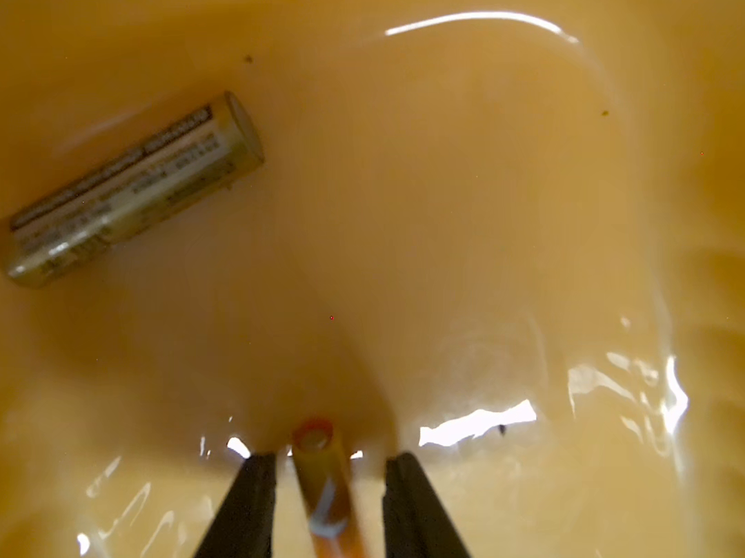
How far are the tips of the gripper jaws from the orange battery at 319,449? 0.007 metres
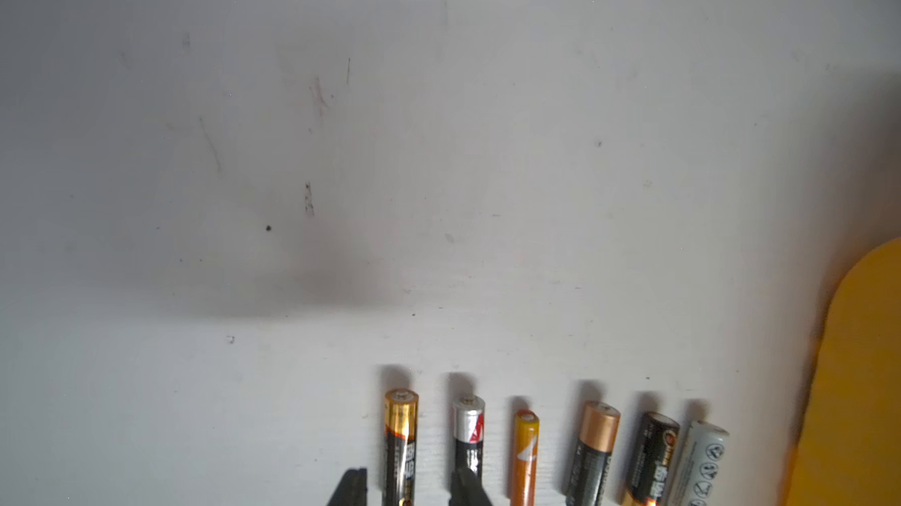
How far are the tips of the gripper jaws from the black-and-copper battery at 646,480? 0.127 metres
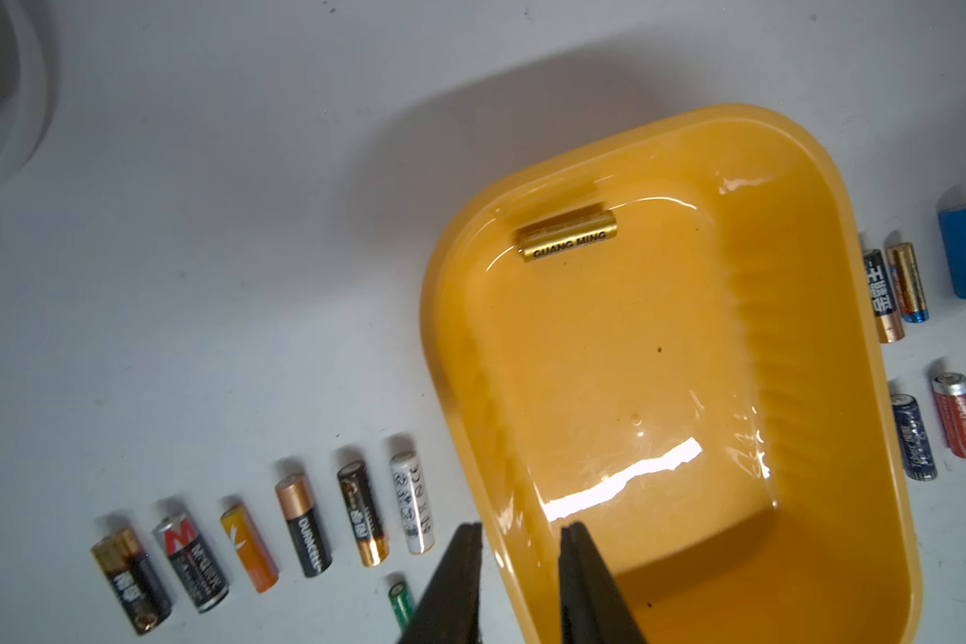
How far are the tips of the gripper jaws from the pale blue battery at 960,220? 0.282 metres
